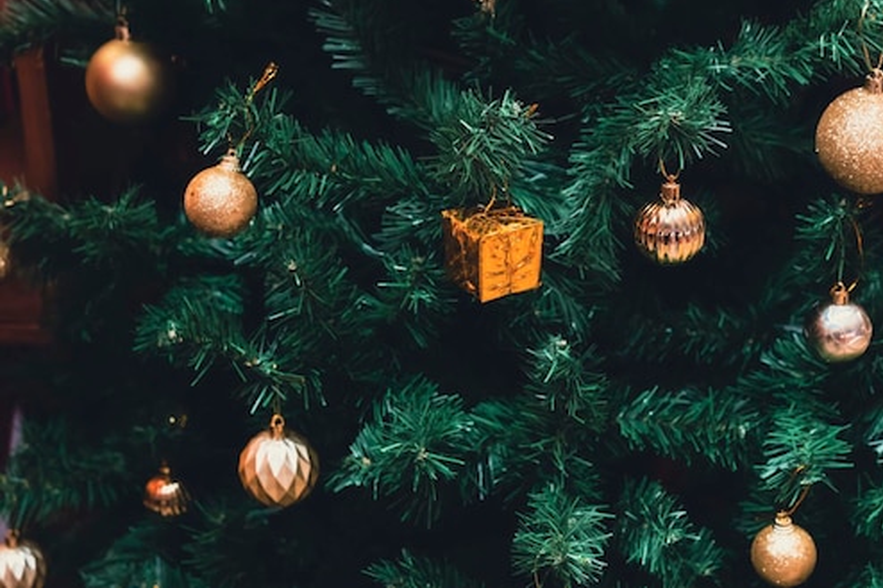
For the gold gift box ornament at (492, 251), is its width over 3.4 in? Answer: no
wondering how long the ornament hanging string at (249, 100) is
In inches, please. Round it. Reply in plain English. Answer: At full length, the ornament hanging string at (249, 100) measures close to 2 in.
